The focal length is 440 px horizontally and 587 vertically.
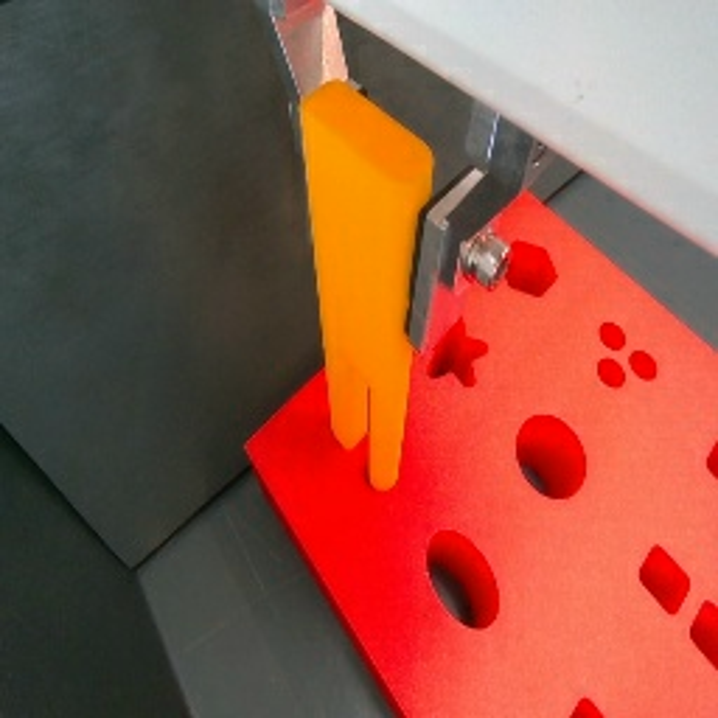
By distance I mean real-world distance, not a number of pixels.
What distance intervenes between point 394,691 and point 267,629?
8.5 cm

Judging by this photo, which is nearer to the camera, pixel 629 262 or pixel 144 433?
pixel 144 433

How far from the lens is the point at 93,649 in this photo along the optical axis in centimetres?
19.5

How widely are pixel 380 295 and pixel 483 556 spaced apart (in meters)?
0.13

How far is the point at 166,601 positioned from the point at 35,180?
17.6 cm

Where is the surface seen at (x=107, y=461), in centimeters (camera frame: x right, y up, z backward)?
(-13.1, -4.0, -23.5)

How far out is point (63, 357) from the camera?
0.718ft

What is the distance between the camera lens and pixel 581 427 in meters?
0.23

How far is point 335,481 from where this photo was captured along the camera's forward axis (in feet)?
0.73

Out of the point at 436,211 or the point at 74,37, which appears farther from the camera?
the point at 74,37

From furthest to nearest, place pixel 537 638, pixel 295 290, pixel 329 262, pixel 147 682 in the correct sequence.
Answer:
pixel 295 290 > pixel 147 682 > pixel 537 638 > pixel 329 262

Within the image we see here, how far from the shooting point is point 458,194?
10.5 cm

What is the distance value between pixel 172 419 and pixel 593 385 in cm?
23.7

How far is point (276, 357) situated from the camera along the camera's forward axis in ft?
0.89

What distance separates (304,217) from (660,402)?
0.711 ft

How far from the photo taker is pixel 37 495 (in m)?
0.22

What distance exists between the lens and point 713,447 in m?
0.23

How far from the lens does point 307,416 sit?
0.780 feet

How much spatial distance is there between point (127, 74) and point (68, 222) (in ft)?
0.20

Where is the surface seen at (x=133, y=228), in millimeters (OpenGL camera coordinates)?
(-112, 52, -225)

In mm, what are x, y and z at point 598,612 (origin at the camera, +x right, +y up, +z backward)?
(112, -85, -196)

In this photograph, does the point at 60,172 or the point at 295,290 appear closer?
the point at 60,172

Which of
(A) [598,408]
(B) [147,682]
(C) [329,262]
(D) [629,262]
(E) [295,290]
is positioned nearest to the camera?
(C) [329,262]
